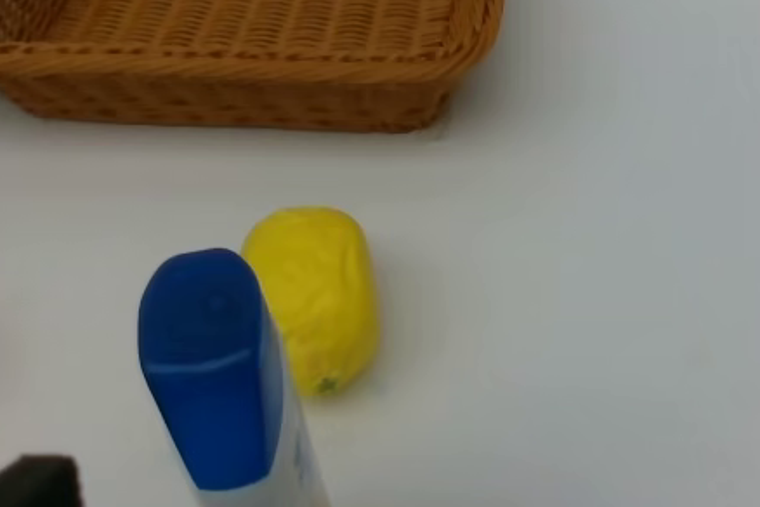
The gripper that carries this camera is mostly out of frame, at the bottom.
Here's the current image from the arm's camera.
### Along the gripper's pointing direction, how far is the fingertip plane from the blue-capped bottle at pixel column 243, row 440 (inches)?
4.9 inches.

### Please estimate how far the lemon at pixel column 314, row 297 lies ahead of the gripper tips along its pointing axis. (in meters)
0.274 meters.

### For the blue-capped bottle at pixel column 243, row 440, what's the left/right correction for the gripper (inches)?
2.2 inches left.

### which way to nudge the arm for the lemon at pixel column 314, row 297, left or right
Left.

